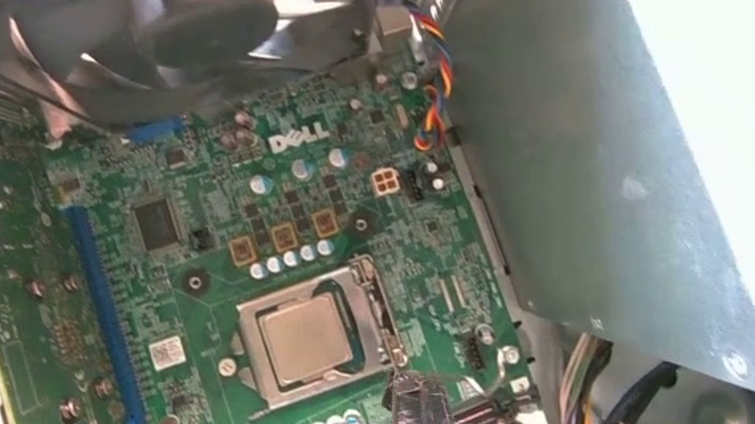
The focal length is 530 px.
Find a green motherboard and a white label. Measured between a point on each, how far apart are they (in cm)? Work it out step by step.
Green motherboard: pixel (282, 256), depth ~ 23.1 cm
White label: pixel (167, 353), depth ~ 22.1 cm
Difference in the image plane ~ 6.2 cm
Depth difference = 23.1 - 22.1 = 1.0 cm
Total distance = sqrt(difference in the image plane**2 + depth difference**2) = sqrt(6.2**2 + 1.0**2) = 6.3 cm
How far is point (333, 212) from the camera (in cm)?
23.5
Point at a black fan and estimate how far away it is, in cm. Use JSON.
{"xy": [164, 17], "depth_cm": 12.5}
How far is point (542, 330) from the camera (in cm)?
24.8
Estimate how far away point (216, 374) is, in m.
0.222
